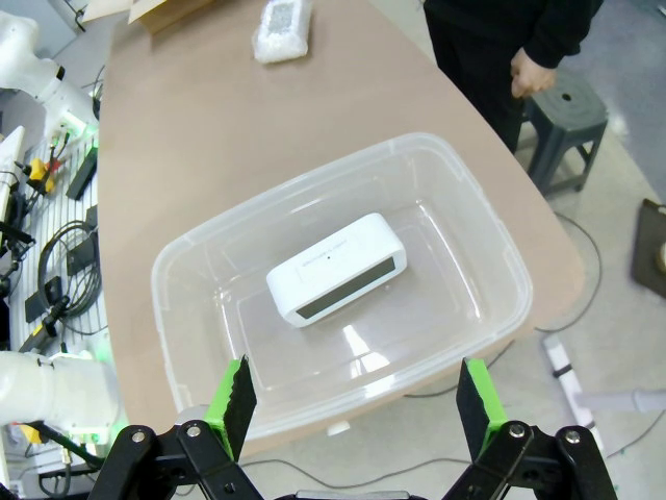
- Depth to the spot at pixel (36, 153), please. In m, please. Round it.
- roughly 0.94 m
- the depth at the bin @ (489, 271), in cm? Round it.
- roughly 35 cm
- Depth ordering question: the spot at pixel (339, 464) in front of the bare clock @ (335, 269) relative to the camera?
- nope
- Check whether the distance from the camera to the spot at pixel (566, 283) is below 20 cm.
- nope
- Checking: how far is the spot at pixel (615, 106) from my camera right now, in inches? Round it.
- roughly 55 in
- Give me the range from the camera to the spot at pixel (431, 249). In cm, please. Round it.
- roughly 41 cm
